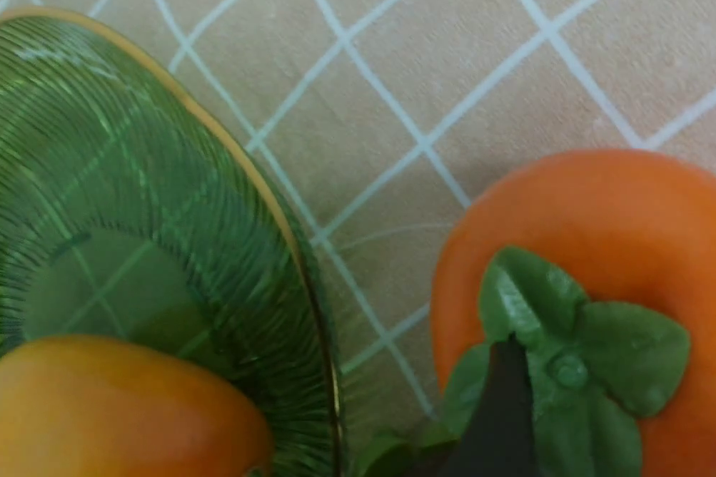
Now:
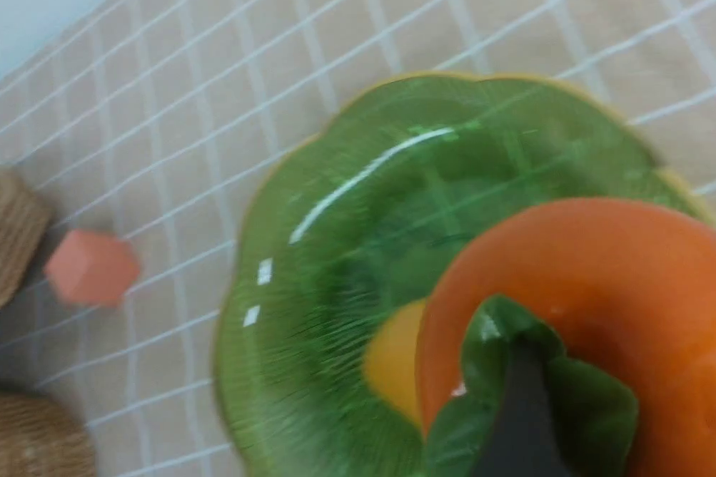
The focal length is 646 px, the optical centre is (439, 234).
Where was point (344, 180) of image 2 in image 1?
out of view
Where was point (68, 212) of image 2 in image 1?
out of view
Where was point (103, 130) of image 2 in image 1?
out of view
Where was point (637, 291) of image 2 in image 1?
moved
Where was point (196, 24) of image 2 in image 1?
out of view
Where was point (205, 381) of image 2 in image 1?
out of view
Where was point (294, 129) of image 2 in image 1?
out of view
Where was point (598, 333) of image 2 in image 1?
on the gripper
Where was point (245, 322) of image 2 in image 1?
out of view
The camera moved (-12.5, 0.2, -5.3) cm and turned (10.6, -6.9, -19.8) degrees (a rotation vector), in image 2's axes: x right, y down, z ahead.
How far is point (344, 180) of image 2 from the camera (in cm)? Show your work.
In image 1: out of view, so can't triangulate
Estimated depth ≈ 33.4 cm
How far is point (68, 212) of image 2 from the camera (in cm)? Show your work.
In image 1: out of view, so can't triangulate
Estimated depth ≈ 51.3 cm
